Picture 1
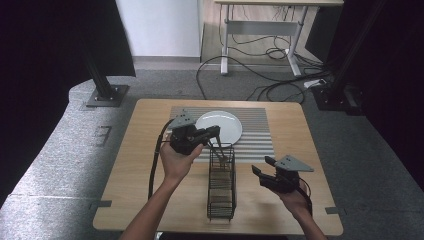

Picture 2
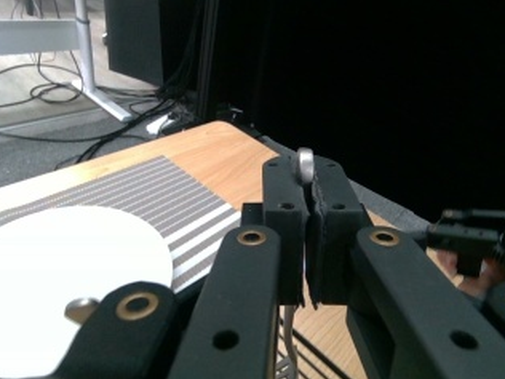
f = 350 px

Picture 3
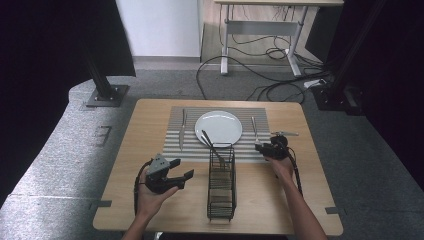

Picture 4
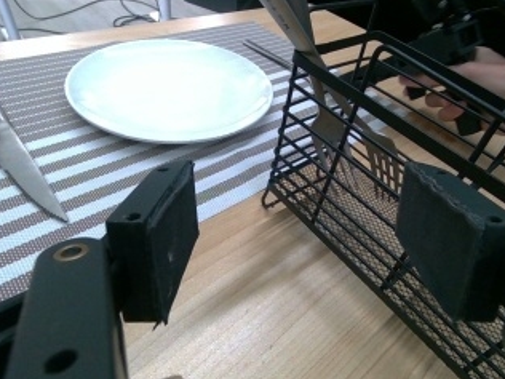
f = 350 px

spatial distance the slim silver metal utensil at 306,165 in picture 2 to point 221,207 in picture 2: 16 in.
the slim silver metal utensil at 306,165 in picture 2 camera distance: 4 in.
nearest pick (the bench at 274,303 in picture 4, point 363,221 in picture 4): The bench at 274,303 in picture 4.
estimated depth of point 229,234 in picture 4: 10 in.
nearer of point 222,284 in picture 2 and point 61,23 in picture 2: Point 222,284 in picture 2.
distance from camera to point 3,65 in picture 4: 15 in.
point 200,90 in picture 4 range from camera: 15 in.
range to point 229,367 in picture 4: 7 in.
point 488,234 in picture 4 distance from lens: 3 in.
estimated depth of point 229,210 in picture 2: 20 in.
